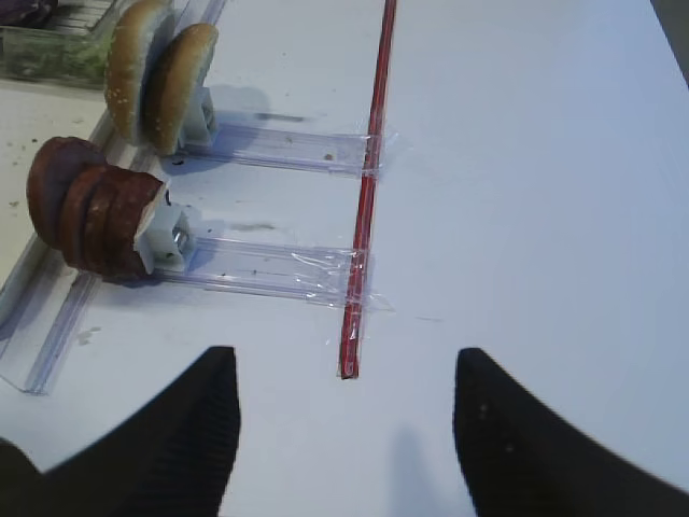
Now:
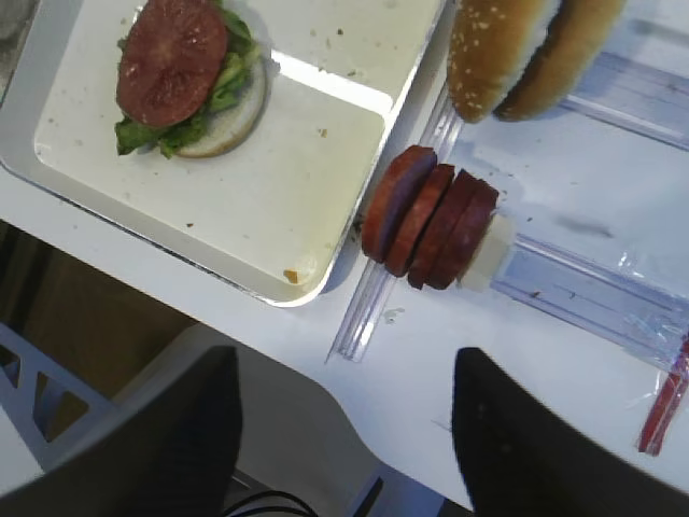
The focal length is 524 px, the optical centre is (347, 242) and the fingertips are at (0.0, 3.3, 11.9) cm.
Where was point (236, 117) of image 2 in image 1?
out of view
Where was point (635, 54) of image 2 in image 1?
[261, 126]
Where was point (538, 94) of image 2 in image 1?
[171, 95]
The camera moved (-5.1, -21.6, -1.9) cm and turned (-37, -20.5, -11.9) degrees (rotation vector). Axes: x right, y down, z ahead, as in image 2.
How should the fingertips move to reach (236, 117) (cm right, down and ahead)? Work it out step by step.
Match in image 1: out of view, so can't triangulate
Depth by eye ~ 32.4 cm
Right of the camera = (x - centre x) * depth / focal length = (236 - 347) * 32.4 / 524 = -6.9 cm
Down from the camera = (y - centre y) * depth / focal length = (117 - 242) * 32.4 / 524 = -7.7 cm
Offset = (right, down, depth) - fingertips = (-6.9, -7.7, 32.4) - (0.0, 3.3, 11.9) = (-6.9, -11.0, 20.5) cm
Would the fingertips close on that exact spot? no
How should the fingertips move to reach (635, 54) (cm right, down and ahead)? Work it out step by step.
Match in image 1: (261, 126)
Lens distortion: small
Corrected for the turn = (261, 126) rotated by (37, 20.5, 11.9) degrees = (553, -383)
Parallax in y = -383 - 54 = -437 px
Pixels from centre = -383 - 242 = -625 px
Depth = (focal length * move down - pixels from centre * move ahead) / parallax = (524 * (-21.6) - (-625) * (-1.9)) / (-437) = (-11318.4 - 1187.5) / (-437) = -12505.9 / (-437) = 28.6 cm
Right of the camera ~ 15.6 cm
Down from the camera ~ -10.1 cm
Offset = (right, down, depth) - fingertips = (15.6, -10.1, 28.6) - (0.0, 3.3, 11.9) = (15.6, -13.4, 16.7) cm
Would the fingertips close on that exact spot? no
